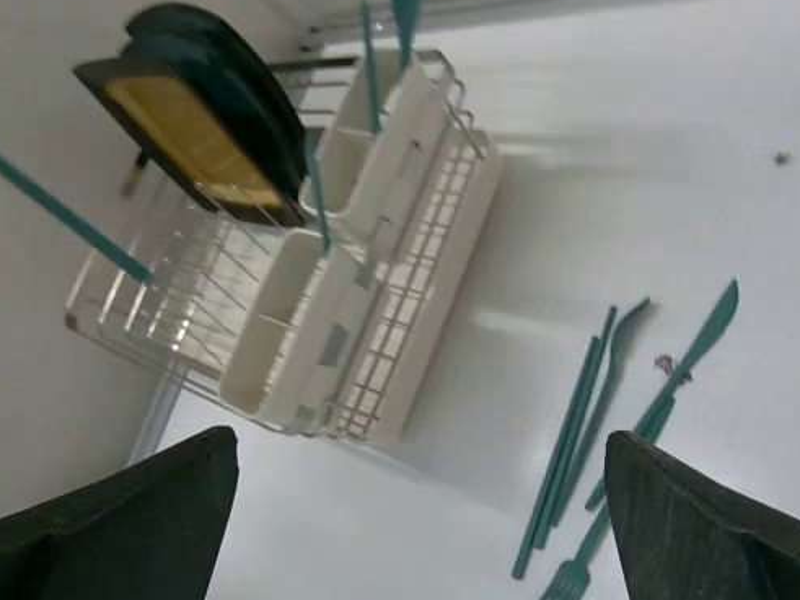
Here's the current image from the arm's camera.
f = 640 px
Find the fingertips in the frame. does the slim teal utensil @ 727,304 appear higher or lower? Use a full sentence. The slim teal utensil @ 727,304 is higher in the frame.
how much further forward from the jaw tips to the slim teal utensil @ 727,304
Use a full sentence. The axial distance from the jaws to the slim teal utensil @ 727,304 is 23.2 cm.
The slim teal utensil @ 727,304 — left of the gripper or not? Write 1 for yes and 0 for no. 0
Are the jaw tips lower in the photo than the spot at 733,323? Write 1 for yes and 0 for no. 1.
